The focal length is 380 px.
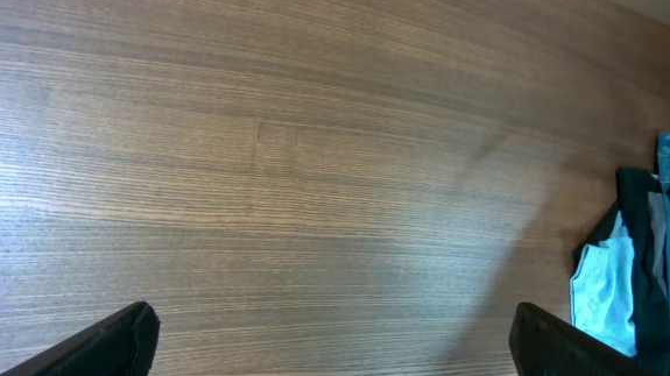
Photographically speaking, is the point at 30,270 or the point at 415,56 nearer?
the point at 30,270

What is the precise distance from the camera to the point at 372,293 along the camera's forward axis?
1.208ft

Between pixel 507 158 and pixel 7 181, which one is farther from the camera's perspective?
pixel 507 158

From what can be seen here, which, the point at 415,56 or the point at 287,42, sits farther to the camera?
the point at 415,56

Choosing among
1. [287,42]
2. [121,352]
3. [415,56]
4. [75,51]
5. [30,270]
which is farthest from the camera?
[415,56]

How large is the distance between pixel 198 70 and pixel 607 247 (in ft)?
1.696

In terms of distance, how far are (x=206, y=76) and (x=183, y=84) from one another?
0.85 inches

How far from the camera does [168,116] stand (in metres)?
0.319

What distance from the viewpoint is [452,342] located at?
0.395 m

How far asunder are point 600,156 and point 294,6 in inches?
17.99

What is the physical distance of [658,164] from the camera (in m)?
0.554

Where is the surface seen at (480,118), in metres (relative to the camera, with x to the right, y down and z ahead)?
(0.173, -0.083, 0.447)

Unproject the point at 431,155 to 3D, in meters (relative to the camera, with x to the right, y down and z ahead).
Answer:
(0.106, -0.036, 0.415)

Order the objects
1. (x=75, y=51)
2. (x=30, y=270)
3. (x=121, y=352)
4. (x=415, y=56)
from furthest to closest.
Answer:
(x=415, y=56) → (x=75, y=51) → (x=30, y=270) → (x=121, y=352)

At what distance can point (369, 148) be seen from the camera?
38.7 cm

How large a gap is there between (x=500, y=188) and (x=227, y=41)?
0.338 metres

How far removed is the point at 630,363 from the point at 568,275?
0.479 m

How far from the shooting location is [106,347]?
0.075 m

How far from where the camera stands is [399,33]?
418mm

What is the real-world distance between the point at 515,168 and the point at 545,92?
0.403 feet

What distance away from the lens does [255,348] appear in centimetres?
32.2

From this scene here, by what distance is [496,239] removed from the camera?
0.434 meters

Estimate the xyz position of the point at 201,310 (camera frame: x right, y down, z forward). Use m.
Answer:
(-0.110, 0.100, 0.310)
